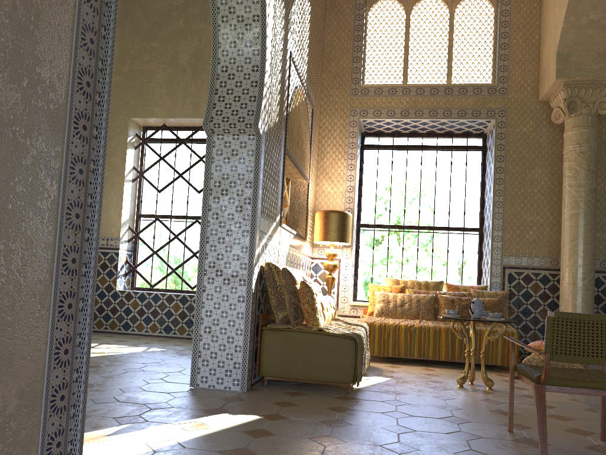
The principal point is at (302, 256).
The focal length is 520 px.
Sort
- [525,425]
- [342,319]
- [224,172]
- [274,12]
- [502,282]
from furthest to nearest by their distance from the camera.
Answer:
1. [502,282]
2. [342,319]
3. [274,12]
4. [224,172]
5. [525,425]

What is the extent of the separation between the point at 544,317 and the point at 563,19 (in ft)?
18.1

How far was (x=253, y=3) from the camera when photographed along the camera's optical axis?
6.33 meters

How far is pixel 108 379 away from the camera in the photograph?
6.54 m

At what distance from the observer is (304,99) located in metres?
9.33

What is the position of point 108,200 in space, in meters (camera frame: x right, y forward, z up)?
(-4.51, 12.12, 1.30)

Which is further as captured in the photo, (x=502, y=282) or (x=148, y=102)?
(x=148, y=102)

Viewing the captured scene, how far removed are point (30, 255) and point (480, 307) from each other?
642cm

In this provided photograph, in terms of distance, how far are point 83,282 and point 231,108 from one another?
4.04m

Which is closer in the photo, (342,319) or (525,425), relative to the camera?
(525,425)

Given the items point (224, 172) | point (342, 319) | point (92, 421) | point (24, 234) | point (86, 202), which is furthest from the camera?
point (342, 319)

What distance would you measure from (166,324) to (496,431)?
8237 millimetres

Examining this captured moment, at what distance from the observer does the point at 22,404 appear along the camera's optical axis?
7.92 feet

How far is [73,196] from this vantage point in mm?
2716

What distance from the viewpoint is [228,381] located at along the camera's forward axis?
625cm

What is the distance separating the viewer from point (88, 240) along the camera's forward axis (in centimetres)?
288

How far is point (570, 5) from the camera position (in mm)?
9141

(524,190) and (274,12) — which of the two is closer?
(274,12)

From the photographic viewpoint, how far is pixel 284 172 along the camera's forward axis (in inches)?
309

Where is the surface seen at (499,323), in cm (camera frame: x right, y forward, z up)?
(275, 735, -94)

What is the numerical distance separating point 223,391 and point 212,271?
144cm

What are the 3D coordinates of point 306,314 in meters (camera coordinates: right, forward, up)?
(0.04, 6.68, -0.73)

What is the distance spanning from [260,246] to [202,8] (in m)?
7.95
